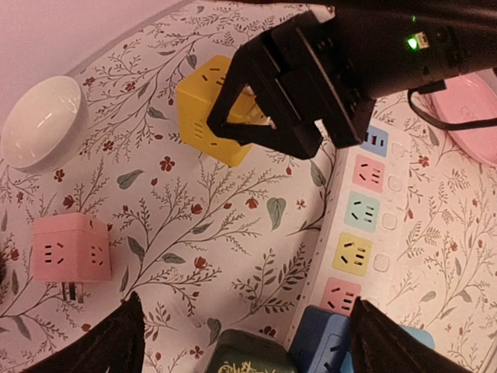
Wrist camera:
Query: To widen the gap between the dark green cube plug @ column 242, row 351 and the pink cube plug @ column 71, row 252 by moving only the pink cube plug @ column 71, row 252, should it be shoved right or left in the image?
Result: Left
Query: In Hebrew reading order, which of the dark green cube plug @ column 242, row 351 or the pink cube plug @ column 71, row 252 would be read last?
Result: The pink cube plug
